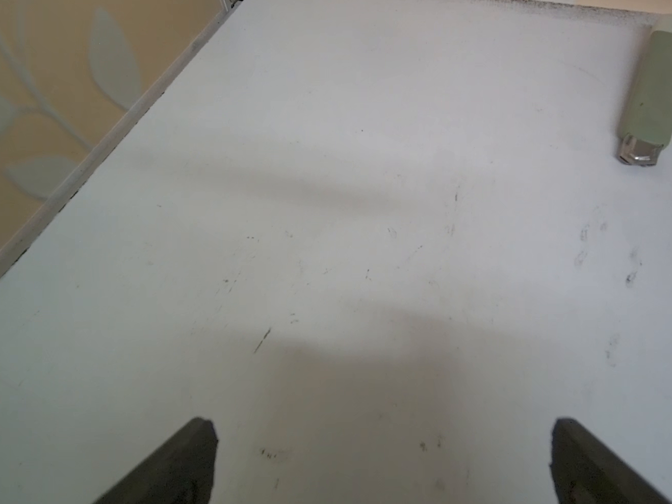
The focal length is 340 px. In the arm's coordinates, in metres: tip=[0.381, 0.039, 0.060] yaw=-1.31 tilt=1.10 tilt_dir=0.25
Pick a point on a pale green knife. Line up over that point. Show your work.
Pale green knife: pixel (650, 92)
Where the gripper would land: (379, 461)
Offset right in the image ≈ 0.187 m
Offset up in the image ≈ 0.199 m
Image right, in the arm's axes = (cos(yaw), sin(yaw)) = (cos(-1.31), sin(-1.31)) = (0.258, -0.966)
Image up, in the arm's axes = (-sin(yaw), cos(yaw)) = (0.966, 0.258)
Move = offset right × image right + offset up × image up = 0.187 × (0.258, -0.966) + 0.199 × (0.966, 0.258) = (0.240, -0.129) m
Target = tip + move = (0.381, 0.039) + (0.240, -0.129) = (0.621, -0.090) m
Length of the move = √(0.240² + (-0.129)²) = 0.272 m
Already lined up (within 0.02 m)? 0.272 ≥ 0.02, so no
